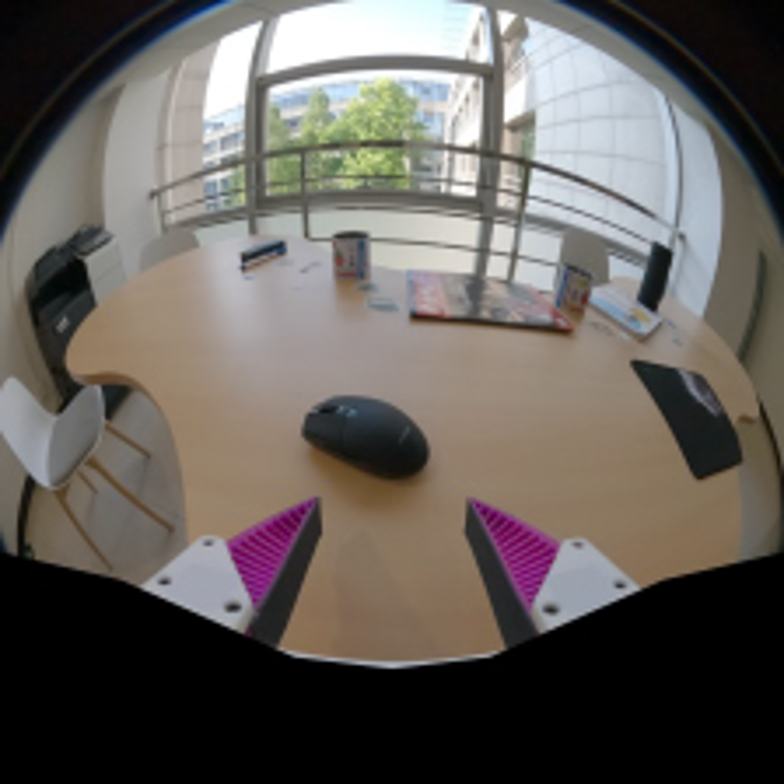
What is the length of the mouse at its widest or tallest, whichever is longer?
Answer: 10.2 cm.
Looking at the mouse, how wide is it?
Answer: 5.4 cm.
